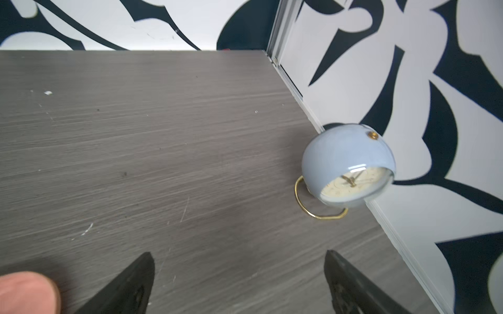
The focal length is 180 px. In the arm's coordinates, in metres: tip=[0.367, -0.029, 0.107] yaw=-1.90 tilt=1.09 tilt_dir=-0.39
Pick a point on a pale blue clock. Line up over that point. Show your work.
Pale blue clock: pixel (348, 165)
Where the gripper would land: (226, 274)
Gap right in the picture ≈ 0.107 m
Gap up in the picture ≈ 0.077 m
Picture right, in the arm's axes = (cos(yaw), sin(yaw)) = (cos(-1.90), sin(-1.90)) = (-0.323, -0.946)
Picture up, in the arm's axes = (-sin(yaw), cos(yaw)) = (0.946, -0.323)
Move = gap right × picture right + gap up × picture up = 0.107 × (-0.323, -0.946) + 0.077 × (0.946, -0.323) = (0.038, -0.126) m
Target = tip + move = (0.367, -0.029) + (0.038, -0.126) = (0.405, -0.155) m
Distance to move = √(0.038² + (-0.126)²) = 0.132 m
Lined up before the move (within 0.02 m)? 0.132 ≥ 0.02, so no
